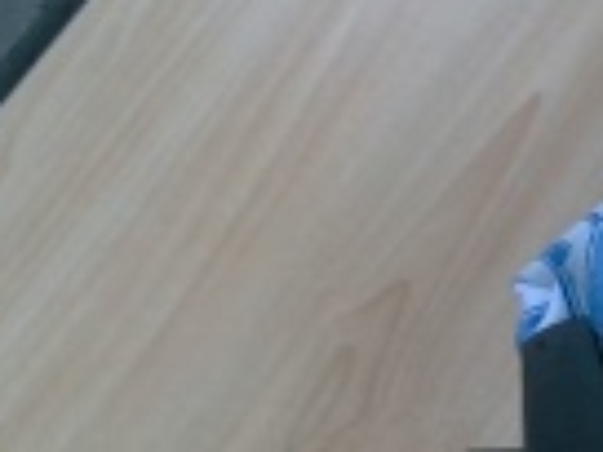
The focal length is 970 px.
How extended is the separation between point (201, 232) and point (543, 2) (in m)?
0.133

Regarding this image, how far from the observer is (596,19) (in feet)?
0.981

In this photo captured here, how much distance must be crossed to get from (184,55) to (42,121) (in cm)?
5.9

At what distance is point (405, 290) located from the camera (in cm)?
28.7

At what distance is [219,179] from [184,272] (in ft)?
0.111

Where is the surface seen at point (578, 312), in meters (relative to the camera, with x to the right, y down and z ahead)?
(0.029, 0.009, 0.098)

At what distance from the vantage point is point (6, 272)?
1.182ft

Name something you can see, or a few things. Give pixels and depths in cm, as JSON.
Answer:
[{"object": "ribbon", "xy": [591, 272], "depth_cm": 9.6}]

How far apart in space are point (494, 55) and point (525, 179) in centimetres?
4.7

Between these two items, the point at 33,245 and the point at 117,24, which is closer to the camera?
the point at 33,245

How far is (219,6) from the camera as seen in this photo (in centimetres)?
37.2

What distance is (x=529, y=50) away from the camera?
305 mm

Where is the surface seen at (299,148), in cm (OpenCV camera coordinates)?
(0.1, -2.5, 32.8)

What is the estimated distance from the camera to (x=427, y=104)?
313 mm

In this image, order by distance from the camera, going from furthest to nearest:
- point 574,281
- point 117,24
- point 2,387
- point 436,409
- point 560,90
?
point 117,24, point 2,387, point 560,90, point 436,409, point 574,281

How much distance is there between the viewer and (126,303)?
33.1 centimetres

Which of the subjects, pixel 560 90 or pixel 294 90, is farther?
pixel 294 90

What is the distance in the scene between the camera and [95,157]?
366mm
